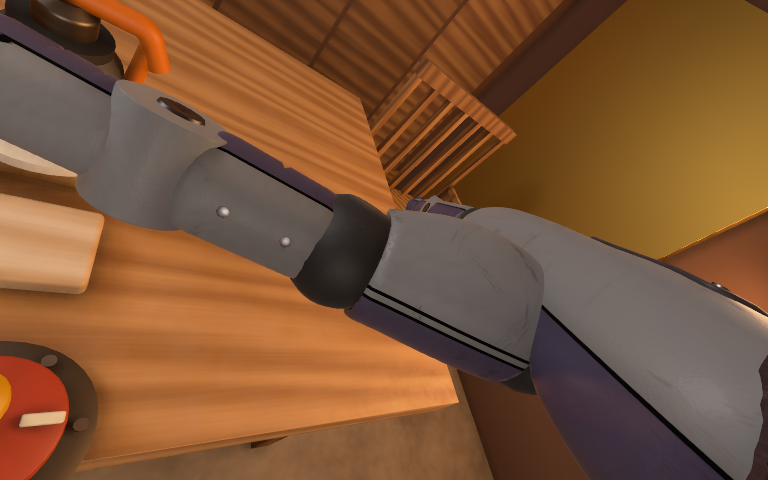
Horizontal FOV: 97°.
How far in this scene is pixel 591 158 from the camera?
1.665m

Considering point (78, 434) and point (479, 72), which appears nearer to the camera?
point (78, 434)

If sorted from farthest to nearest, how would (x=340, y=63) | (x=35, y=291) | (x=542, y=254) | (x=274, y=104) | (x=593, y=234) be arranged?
(x=340, y=63), (x=593, y=234), (x=274, y=104), (x=35, y=291), (x=542, y=254)

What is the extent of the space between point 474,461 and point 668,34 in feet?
7.261

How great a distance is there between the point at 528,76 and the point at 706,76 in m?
0.890

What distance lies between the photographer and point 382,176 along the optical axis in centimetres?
107.6

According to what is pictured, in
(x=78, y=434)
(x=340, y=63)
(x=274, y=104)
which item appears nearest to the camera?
(x=78, y=434)

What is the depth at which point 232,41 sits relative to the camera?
0.941m

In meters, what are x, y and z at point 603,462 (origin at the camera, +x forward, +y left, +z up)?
(0.052, -0.034, -0.034)

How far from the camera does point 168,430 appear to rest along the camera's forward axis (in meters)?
0.389

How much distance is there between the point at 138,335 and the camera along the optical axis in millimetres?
421

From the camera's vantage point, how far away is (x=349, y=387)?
1.886ft

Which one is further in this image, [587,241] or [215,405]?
[215,405]

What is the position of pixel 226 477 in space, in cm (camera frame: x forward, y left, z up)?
(103.8, 48.0, -72.3)

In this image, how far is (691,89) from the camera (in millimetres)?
1427

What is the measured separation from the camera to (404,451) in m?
1.494

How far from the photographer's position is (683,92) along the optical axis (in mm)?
1445

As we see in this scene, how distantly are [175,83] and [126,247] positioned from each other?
418 mm

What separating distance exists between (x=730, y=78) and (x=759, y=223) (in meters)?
0.584

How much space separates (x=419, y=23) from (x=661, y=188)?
4.677 feet

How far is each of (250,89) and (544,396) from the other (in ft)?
3.209

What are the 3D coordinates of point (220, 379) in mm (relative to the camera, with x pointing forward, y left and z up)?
(453, 217, -186)

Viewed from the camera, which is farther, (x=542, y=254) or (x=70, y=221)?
(x=70, y=221)
